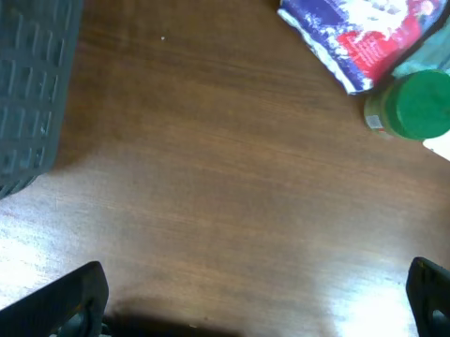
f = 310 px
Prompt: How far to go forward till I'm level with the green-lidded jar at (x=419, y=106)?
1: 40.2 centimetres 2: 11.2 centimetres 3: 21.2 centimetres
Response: 3

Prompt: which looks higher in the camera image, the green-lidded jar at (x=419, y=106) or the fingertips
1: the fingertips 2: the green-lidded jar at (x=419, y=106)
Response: 2

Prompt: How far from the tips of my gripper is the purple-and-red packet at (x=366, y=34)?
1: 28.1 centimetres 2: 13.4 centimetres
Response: 1

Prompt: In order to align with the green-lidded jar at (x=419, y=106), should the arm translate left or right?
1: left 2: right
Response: 2

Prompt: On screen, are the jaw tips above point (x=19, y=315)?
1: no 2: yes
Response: 2

